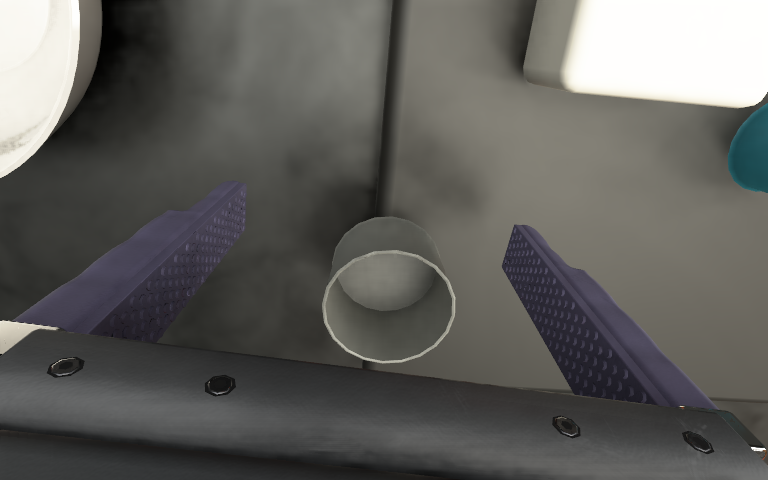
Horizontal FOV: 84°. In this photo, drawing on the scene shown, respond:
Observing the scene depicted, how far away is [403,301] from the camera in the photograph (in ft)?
0.929

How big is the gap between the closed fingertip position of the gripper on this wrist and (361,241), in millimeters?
29

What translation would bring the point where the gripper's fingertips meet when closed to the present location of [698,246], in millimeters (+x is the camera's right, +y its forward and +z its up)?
(204, 66, -11)

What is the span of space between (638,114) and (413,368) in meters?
0.215

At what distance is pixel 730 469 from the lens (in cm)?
7.0

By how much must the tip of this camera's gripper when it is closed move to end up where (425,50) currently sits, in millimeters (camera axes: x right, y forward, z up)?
(24, 15, 93)

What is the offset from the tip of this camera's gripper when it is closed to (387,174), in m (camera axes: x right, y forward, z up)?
(0.004, 0.043, 0.032)

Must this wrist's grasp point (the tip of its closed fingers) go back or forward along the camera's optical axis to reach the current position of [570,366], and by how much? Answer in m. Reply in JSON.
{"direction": "back", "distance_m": 0.070}

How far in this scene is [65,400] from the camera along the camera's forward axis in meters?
0.062

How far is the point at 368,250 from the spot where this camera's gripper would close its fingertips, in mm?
17

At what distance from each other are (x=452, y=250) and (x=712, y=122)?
0.535 feet

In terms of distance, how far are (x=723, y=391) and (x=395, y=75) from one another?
338 millimetres

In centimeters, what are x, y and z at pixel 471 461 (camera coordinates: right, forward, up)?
(1.3, 6.3, -3.3)

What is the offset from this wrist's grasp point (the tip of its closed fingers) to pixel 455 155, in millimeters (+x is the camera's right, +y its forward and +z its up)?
(43, 38, 42)

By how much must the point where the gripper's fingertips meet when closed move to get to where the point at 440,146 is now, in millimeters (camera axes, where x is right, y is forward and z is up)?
(34, 36, 47)

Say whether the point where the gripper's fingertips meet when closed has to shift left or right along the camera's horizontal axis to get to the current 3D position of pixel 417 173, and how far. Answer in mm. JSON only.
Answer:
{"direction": "right", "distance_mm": 22}

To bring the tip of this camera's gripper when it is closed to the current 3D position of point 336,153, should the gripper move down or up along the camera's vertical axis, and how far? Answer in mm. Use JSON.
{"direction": "up", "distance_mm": 48}

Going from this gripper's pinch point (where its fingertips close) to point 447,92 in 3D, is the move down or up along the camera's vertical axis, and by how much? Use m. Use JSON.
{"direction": "up", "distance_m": 0.074}

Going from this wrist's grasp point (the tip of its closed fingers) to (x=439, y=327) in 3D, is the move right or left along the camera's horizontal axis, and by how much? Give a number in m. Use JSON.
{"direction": "right", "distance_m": 0.034}

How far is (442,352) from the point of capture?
11.95 inches
